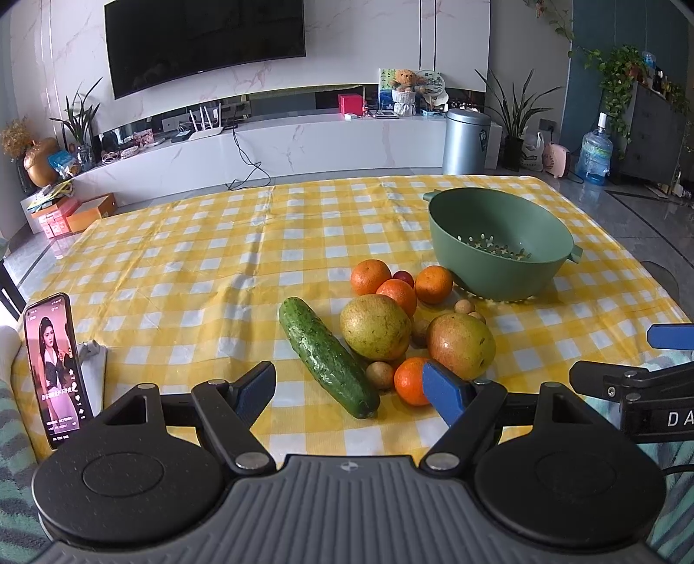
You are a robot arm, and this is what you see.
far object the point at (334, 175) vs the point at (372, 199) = the point at (334, 175)
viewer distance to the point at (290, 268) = 42.6 centimeters
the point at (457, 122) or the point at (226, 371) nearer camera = the point at (226, 371)
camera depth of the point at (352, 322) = 28.1 centimeters
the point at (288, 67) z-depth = 154.1 centimeters
